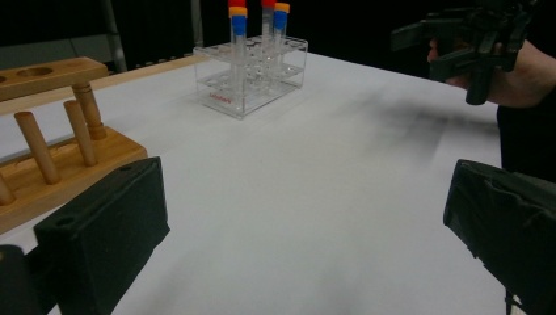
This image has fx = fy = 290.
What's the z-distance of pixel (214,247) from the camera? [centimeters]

about 19.9 cm

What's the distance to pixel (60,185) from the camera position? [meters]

about 0.219 m

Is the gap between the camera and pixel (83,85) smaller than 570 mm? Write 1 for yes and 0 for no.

1

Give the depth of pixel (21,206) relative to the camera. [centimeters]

about 20.0 cm

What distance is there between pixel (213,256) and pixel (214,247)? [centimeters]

about 0.8 cm

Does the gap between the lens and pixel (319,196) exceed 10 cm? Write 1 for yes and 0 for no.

1

